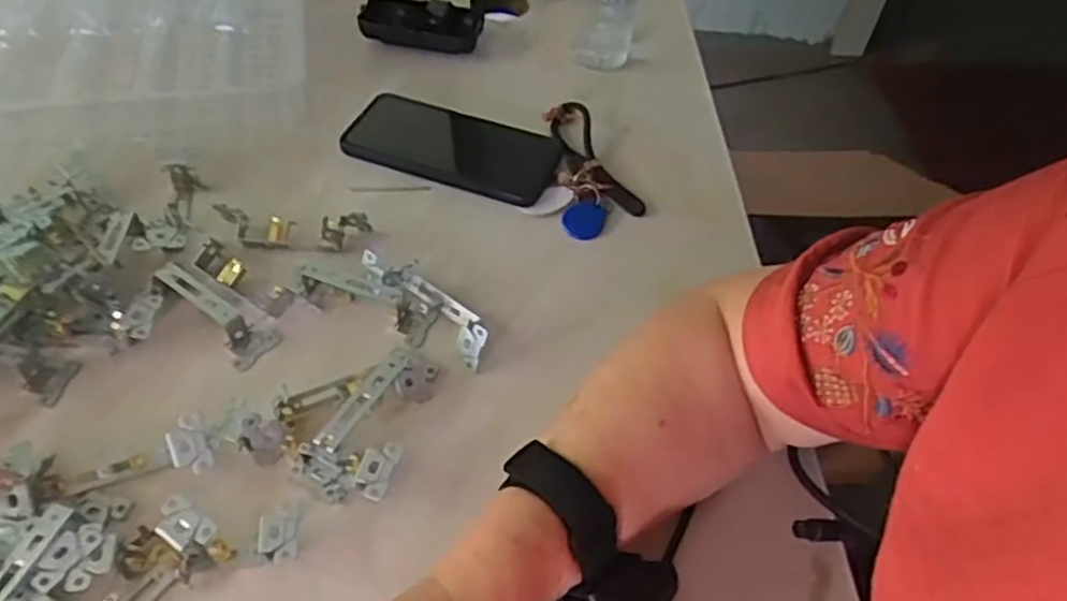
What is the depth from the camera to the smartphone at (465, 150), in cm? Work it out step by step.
Opposite edges: (351, 122), (557, 177)
Physical size across the view ~ 17.2 cm
Size in pixels = sqrt((557 - 351)**2 + (177 - 122)**2) = 213 px
Focal length ~ 750 px
Depth = focal length * physical size / size in pixels = 750 * 17.2 / 213 = 60.6 cm
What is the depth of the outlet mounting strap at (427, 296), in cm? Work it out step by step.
Opposite edges: (364, 249), (479, 359)
Physical size across the view ~ 10.3 cm
Size in pixels = sqrt((479 - 364)**2 + (359 - 249)**2) = 159 px
Depth = focal length * physical size / size in pixels = 750 * 10.3 / 159 = 48.6 cm
